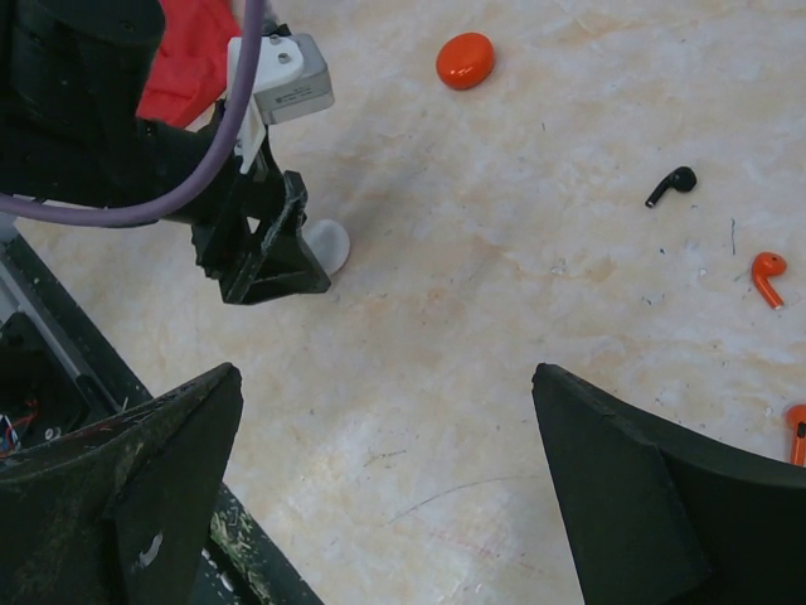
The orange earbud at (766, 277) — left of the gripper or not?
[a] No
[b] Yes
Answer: [a] No
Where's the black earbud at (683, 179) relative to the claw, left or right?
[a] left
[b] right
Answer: [b] right
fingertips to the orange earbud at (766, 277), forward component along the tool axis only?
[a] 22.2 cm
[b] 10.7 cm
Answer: [b] 10.7 cm
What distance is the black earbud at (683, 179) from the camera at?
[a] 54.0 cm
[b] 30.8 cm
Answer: [b] 30.8 cm
